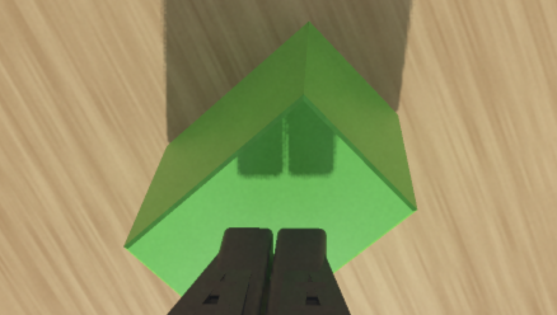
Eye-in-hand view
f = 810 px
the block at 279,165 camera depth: 0.135 m.
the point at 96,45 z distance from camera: 0.173 m.
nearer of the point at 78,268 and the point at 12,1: The point at 12,1.
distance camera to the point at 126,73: 0.175 m.
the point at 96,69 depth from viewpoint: 0.175 m.
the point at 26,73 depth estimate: 0.176 m.
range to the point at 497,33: 0.166 m.
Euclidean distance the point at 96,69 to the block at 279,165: 0.060 m.
